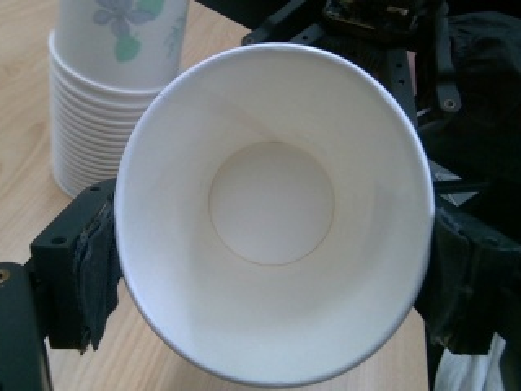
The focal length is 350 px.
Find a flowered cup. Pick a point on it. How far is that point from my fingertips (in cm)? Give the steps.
Where the fingertips would meet: pixel (248, 215), depth ≈ 11.2 cm
Flowered cup: pixel (119, 36), depth ≈ 16.0 cm
Ahead = object depth - fingertip depth = 16.0 - 11.2 = 4.8 cm
Right of the fingertips ≈ -5.4 cm
Down from the fingertips ≈ -7.9 cm
Total distance = √(ahead² + right² + down²) = √(4.8² + (-5.4)² + (-7.9)²) = 10.7 cm
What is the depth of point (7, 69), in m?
0.308
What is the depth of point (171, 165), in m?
0.098
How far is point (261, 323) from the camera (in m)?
0.091
